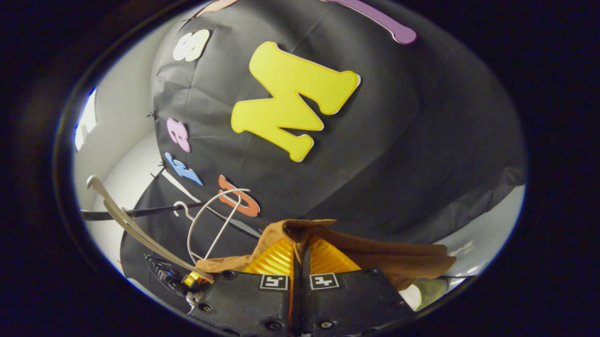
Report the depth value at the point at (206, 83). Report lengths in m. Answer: Its depth is about 0.40 m.
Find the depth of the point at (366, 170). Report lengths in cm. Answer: Looks like 45 cm.
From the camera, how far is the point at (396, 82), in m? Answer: Estimated at 0.25 m.
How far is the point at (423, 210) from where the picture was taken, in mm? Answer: 496 mm or so.
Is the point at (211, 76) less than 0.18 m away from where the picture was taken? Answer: no
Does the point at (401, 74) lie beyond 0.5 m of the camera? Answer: no
